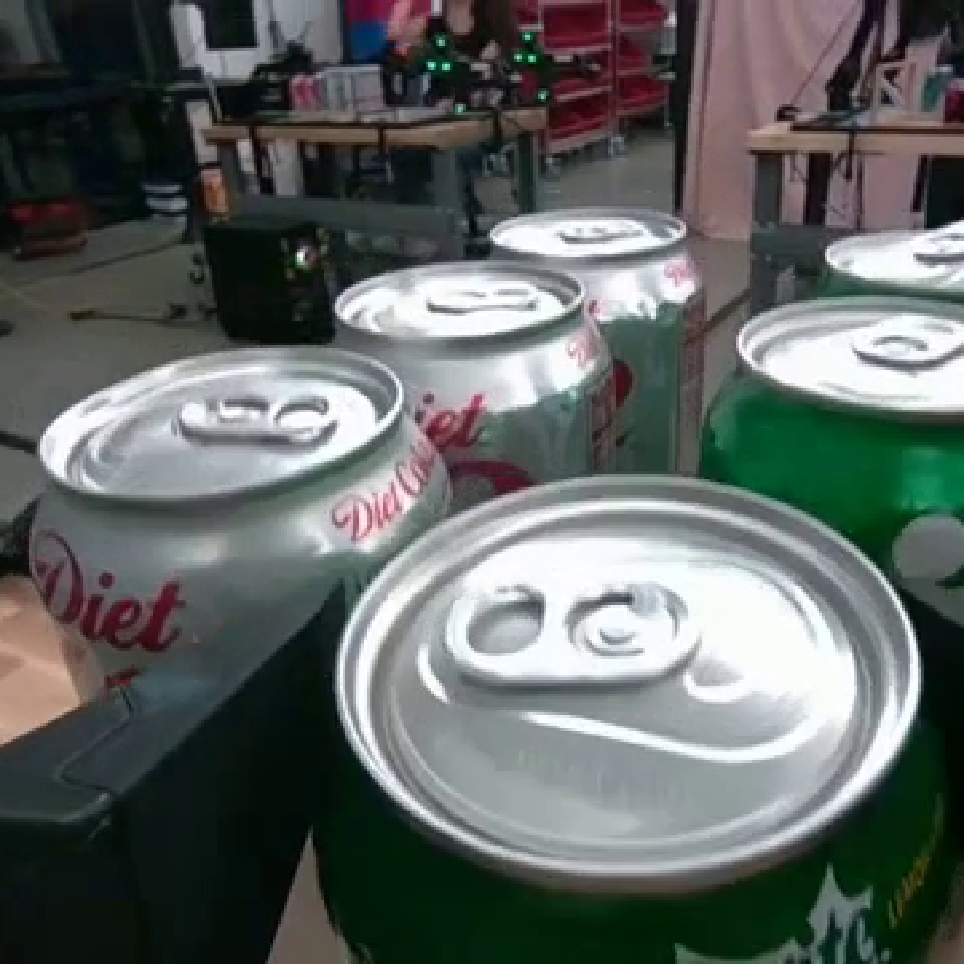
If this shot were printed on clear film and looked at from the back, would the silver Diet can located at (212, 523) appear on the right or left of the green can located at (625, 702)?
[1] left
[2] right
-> [2]
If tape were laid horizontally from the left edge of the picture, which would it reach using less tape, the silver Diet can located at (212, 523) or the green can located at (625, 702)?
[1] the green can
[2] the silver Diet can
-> [2]
